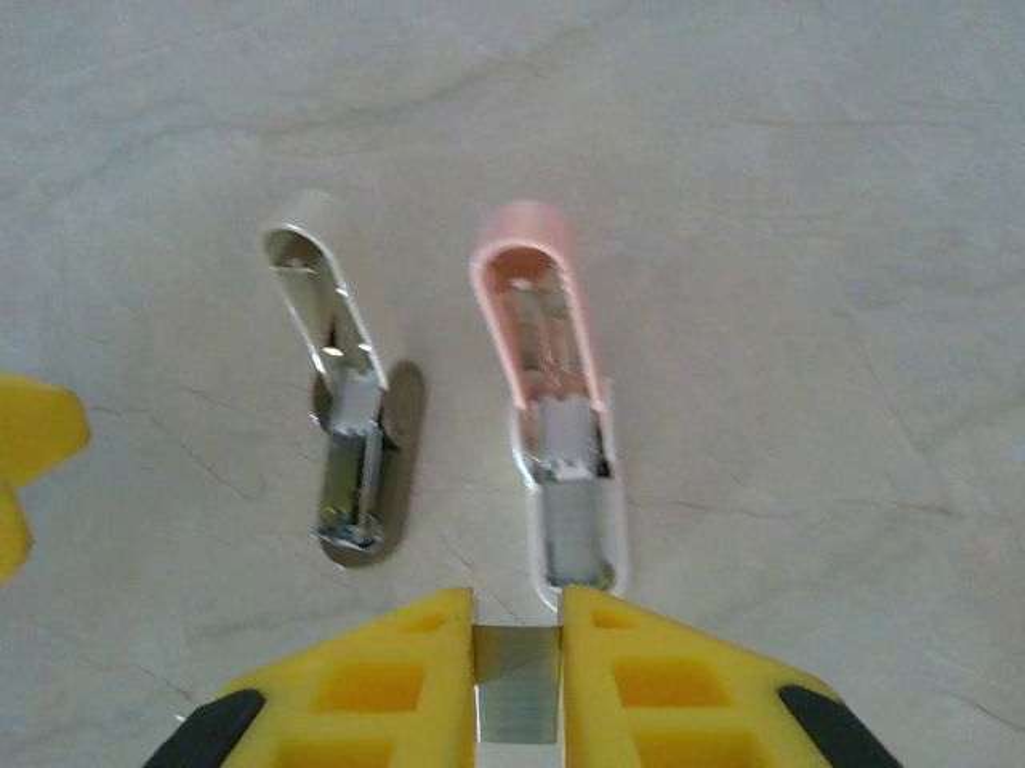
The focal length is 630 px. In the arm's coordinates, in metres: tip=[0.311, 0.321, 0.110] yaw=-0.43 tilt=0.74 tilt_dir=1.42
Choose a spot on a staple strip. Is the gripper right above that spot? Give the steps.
Staple strip: at (516, 690)
Spot straight below the gripper: (516, 622)
Gap right in the image ≈ -0.001 m
Gap up in the image ≈ -0.010 m
Image right, in the arm's axes = (cos(yaw), sin(yaw)) = (cos(-0.43), sin(-0.43)) = (0.909, -0.417)
Image up, in the arm's axes = (-sin(yaw), cos(yaw)) = (0.417, 0.909)
Move = gap right × image right + gap up × image up = -0.001 × (0.909, -0.417) + (-0.010) × (0.417, 0.909) = (-0.005, -0.009) m
New position = tip + move = (0.311, 0.321) + (-0.005, -0.009) = (0.306, 0.312) m
Length of the move = √((-0.005)² + (-0.009)²) = 0.010 m
Lined up (within 0.02 m)? 0.010 < 0.02, so yes
